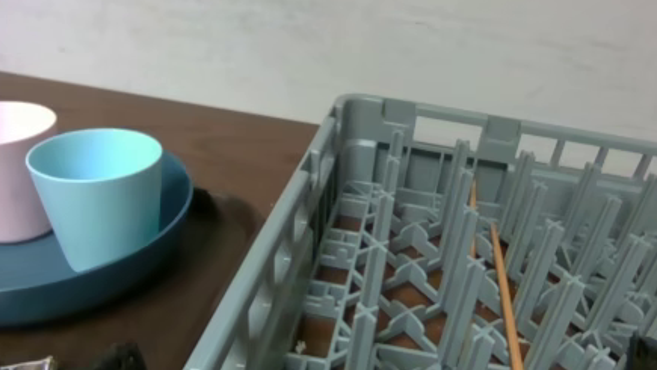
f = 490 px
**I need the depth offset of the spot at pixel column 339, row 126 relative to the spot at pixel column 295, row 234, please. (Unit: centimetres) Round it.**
about 12 centimeters

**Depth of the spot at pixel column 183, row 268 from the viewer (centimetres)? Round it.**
about 37 centimeters

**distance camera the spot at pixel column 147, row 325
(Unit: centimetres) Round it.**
about 32 centimeters

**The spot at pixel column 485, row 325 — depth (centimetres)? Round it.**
about 32 centimeters

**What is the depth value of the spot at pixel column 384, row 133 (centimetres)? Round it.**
about 44 centimeters

